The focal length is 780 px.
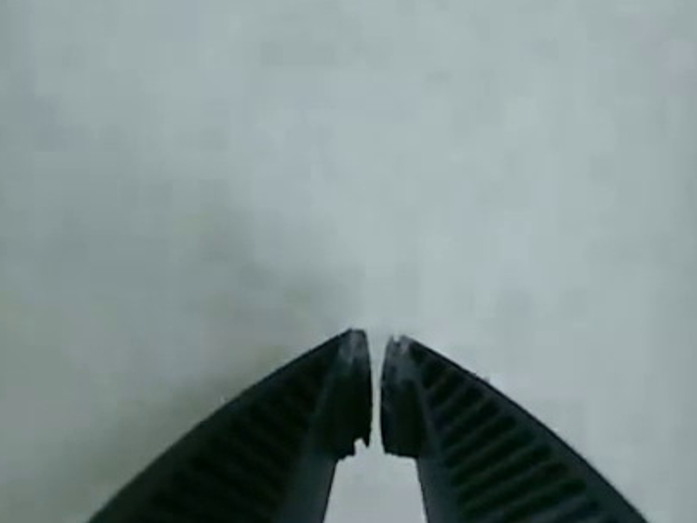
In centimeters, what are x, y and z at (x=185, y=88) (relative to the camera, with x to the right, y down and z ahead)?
(-2.8, -3.0, 14.0)

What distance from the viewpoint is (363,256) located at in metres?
0.15

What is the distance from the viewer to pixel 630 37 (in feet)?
0.52

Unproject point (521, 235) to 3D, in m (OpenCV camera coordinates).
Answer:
(0.035, -0.005, 0.154)

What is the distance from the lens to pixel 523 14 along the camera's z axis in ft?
0.50

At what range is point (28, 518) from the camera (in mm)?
137

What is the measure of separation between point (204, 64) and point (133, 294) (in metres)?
0.04

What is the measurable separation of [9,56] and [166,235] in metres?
0.04

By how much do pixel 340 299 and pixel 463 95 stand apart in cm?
4.6

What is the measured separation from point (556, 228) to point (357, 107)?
0.05 meters

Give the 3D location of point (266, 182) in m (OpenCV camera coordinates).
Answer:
(-0.015, -0.014, 0.143)

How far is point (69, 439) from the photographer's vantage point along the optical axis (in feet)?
0.45

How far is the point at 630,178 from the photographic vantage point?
0.16 m

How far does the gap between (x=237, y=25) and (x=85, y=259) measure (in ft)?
0.16

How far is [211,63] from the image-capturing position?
141 millimetres

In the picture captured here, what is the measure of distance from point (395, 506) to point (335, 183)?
63mm

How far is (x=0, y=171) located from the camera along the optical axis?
135mm

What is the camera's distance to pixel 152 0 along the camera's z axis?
13.9 cm
